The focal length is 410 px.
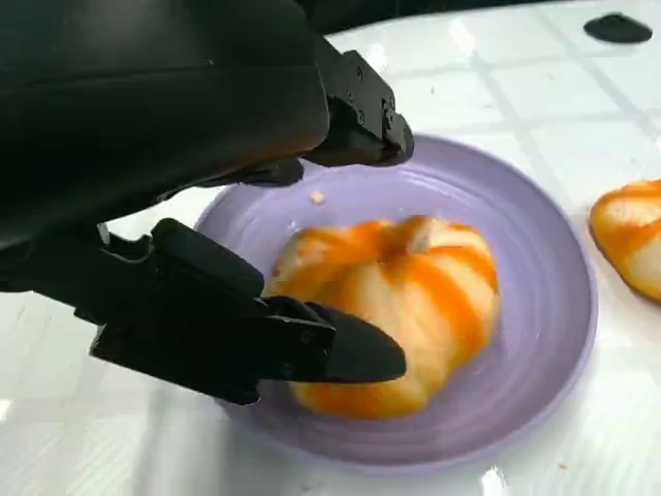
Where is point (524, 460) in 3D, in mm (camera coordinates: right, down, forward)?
(74, 84, 159)

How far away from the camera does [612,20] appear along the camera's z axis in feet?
1.31

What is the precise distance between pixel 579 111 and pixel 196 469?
347mm

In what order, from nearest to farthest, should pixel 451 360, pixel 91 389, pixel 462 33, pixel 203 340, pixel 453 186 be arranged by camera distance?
pixel 203 340, pixel 451 360, pixel 91 389, pixel 453 186, pixel 462 33

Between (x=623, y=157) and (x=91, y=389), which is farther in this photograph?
(x=623, y=157)

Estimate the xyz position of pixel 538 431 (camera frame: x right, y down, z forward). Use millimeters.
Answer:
(84, 75, 166)

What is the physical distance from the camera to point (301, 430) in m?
0.16

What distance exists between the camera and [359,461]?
14.5 centimetres

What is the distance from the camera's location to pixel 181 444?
17.3 cm

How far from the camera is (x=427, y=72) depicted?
0.37 metres

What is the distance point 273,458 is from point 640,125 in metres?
0.33

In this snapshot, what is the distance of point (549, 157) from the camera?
0.911 ft

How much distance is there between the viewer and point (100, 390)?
192 mm

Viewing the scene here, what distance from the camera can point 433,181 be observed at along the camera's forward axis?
0.25 m

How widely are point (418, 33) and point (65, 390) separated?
42.8 cm

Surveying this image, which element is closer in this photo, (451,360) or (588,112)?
(451,360)

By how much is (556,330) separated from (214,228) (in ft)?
0.59

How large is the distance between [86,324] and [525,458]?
0.726 feet

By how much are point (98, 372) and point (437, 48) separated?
15.38 inches

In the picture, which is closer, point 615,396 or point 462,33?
point 615,396

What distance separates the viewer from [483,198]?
236 millimetres

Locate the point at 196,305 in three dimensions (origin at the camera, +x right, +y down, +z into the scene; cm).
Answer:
(-3.1, 1.3, 9.2)

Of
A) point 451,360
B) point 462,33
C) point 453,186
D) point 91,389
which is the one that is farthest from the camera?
point 462,33
